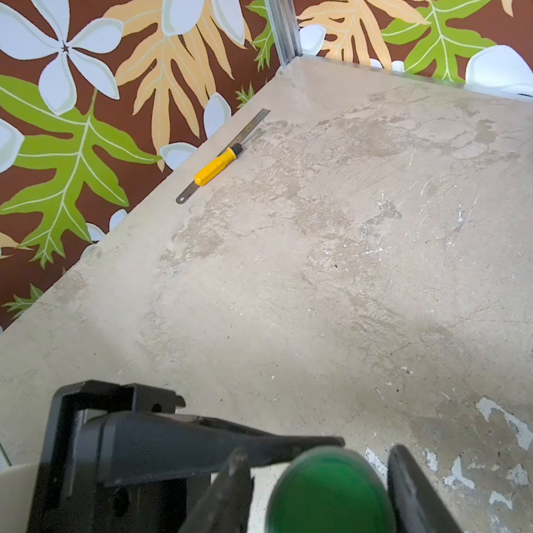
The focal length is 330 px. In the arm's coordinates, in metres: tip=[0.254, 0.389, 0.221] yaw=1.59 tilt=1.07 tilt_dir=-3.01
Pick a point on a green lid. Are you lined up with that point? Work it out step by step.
Green lid: pixel (331, 508)
Where the gripper would land if it went straight down: (318, 465)
Gap right in the picture ~ 0.005 m
Gap up in the picture ~ -0.010 m
Picture right, in the arm's axes = (cos(yaw), sin(yaw)) = (cos(1.59), sin(1.59)) = (-0.019, 1.000)
Picture up, in the arm's axes = (-sin(yaw), cos(yaw)) = (-1.000, -0.019)
Move = gap right * picture right + gap up * picture up = 0.005 * (-0.019, 1.000) + (-0.010) * (-1.000, -0.019) = (0.010, 0.005) m
Target = tip + move = (0.254, 0.389) + (0.010, 0.005) = (0.264, 0.394) m
Length of the move = sqrt(0.010**2 + 0.005**2) = 0.011 m
Lined up (within 0.02 m)? 0.011 < 0.02, so yes
